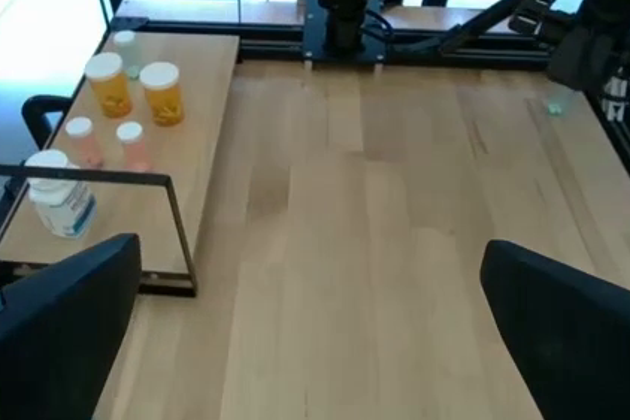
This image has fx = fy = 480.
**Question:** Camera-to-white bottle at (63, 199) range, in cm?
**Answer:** 44.6

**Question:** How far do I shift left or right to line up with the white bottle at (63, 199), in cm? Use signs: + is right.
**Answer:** -20.1

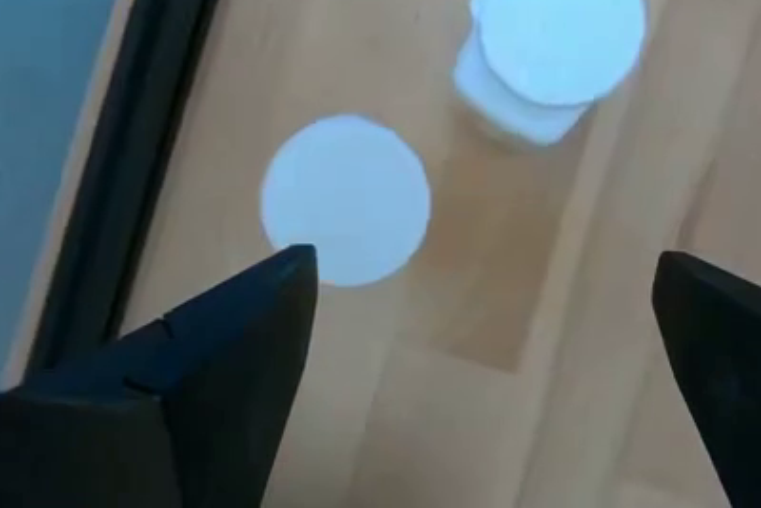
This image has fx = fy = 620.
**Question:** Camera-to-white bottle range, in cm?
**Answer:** 14.3

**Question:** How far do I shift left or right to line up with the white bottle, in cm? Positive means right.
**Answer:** 1.7

